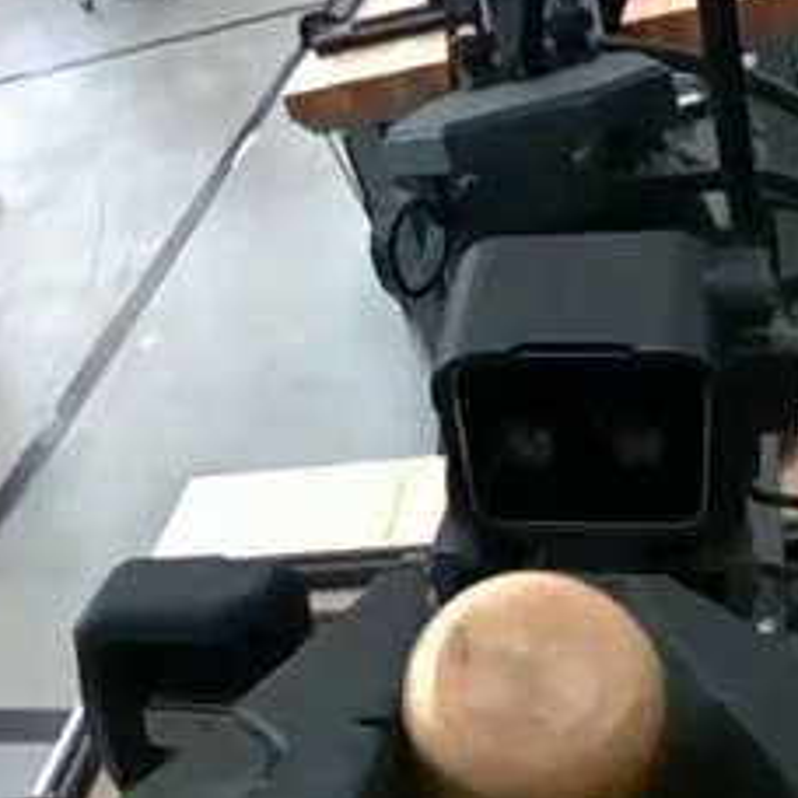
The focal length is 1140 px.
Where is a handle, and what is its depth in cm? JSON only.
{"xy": [537, 680], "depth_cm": 7.1}
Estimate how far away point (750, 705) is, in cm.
7.8
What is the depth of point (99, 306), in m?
3.201
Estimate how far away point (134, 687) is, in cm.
21.2
